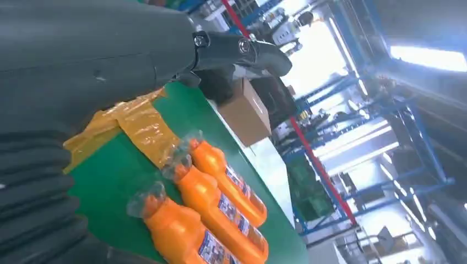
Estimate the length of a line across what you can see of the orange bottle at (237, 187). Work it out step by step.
Actual size ~ 26.4 cm
Edges: (190, 139), (266, 218)
Size in the image = sqrt((266 - 190)**2 + (218 - 139)**2) = 110 px
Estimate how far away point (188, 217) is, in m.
0.351
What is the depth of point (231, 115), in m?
0.880
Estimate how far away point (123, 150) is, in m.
0.396
